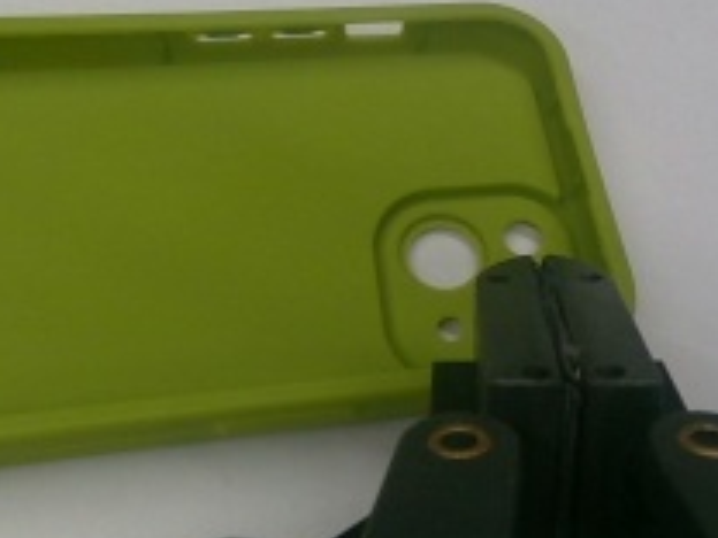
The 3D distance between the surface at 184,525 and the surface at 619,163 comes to 10.1 cm.
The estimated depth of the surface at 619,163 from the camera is 14.4 cm.
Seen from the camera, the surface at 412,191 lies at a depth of 13.0 cm.
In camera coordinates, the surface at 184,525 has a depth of 11.5 cm.
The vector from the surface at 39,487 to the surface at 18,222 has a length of 4.3 cm.
